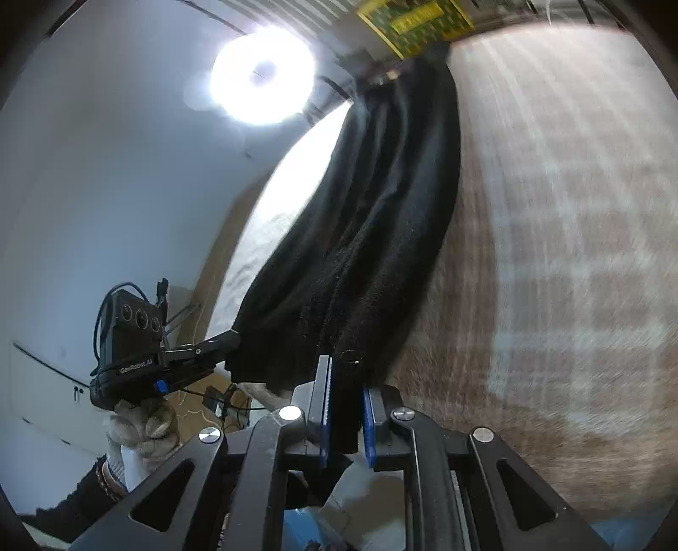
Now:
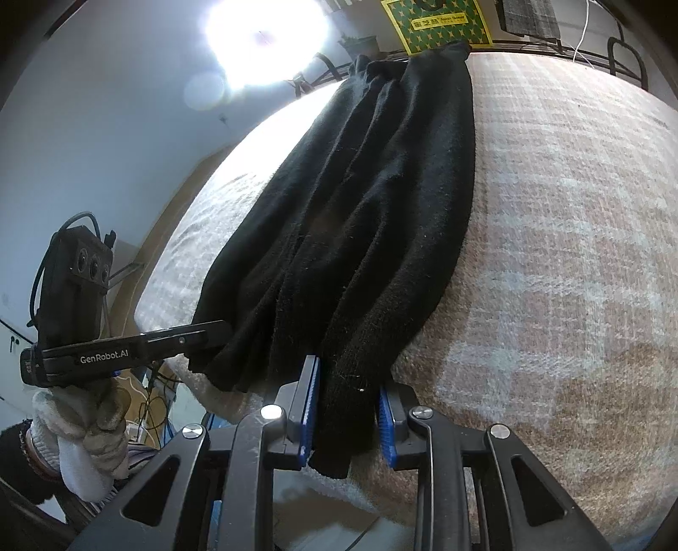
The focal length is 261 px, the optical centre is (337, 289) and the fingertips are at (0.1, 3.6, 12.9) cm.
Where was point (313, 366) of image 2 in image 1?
[328, 366]
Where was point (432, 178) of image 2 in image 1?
[421, 194]
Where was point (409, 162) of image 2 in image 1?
[403, 182]
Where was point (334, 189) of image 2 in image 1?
[349, 219]
